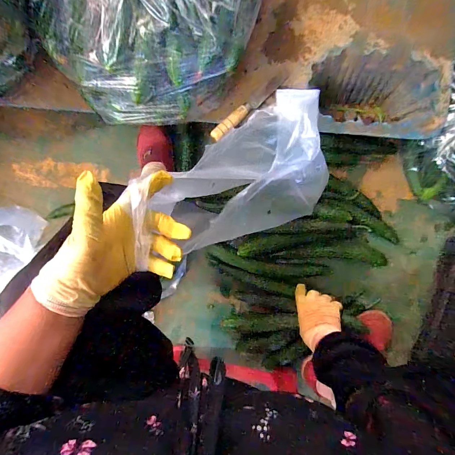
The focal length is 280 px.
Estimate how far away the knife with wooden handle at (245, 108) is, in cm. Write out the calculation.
Edge pixels: (211, 139), (287, 74)
Real size ≈ 19.3 cm
Size in pixels = √((287 − 211)² + (139 − 74)²) = 100 px
Distance = focal length × real size / size in pixels = 280 × 19.3 / 100 = 54.0 cm
